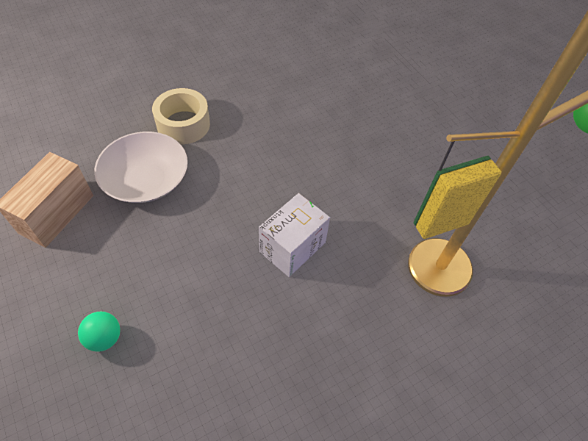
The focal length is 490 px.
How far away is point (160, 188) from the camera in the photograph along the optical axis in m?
0.878

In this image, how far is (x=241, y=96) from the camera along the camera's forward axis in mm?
1023

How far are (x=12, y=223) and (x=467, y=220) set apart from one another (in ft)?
2.288

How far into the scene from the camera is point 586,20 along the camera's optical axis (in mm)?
424

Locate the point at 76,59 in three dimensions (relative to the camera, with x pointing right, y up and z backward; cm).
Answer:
(-47.6, 35.1, -106.3)

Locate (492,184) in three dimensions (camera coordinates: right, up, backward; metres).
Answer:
(0.226, 0.041, -0.555)

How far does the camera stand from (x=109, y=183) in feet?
2.824

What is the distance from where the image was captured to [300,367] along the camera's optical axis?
71.7 cm

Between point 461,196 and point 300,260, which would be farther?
point 300,260

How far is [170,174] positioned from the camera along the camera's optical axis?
2.935 feet

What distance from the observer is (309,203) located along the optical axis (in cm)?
78.1

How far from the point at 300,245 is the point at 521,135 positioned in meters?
0.342

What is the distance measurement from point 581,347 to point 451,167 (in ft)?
1.399

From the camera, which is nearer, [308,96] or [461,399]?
[461,399]

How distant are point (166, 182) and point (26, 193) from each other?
0.742 ft

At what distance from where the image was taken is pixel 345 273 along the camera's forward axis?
2.639 feet

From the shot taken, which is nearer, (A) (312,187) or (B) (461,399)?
(B) (461,399)
